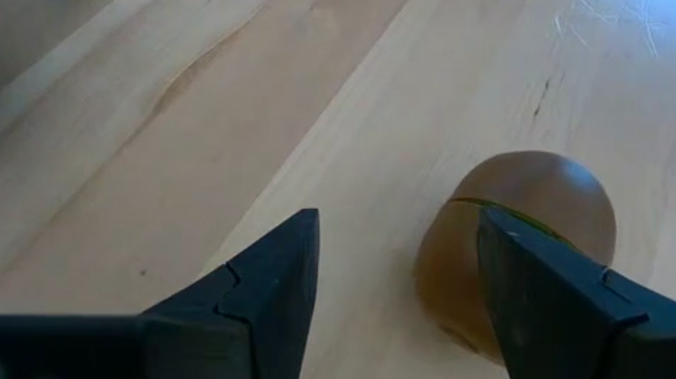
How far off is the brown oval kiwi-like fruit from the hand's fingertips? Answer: 54 mm
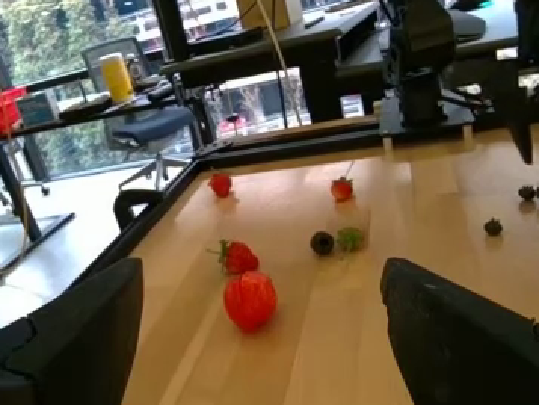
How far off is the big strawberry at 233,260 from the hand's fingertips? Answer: 389 mm
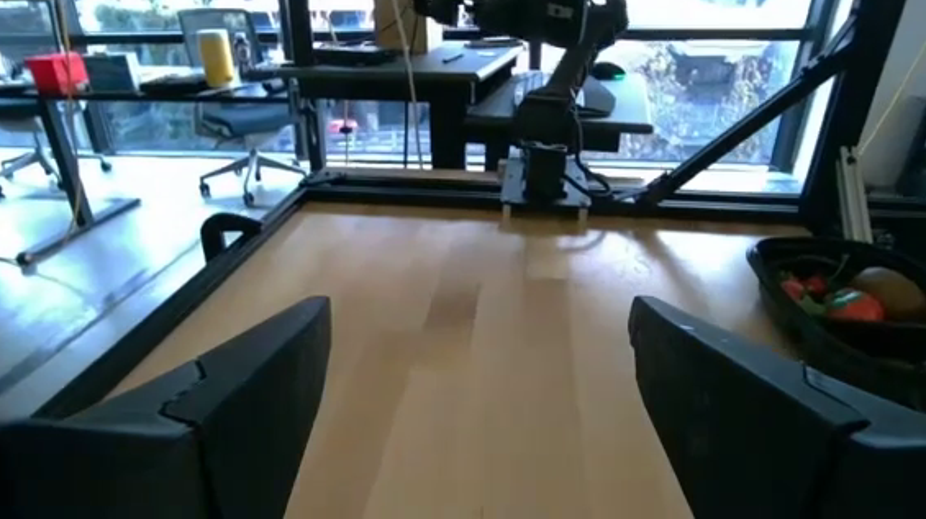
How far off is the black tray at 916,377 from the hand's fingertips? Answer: 441 mm
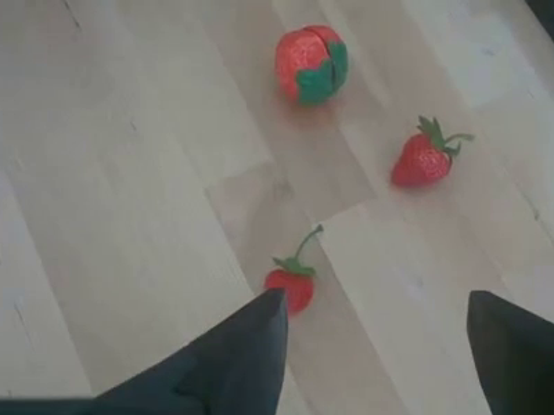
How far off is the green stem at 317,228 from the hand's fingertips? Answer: 161 mm
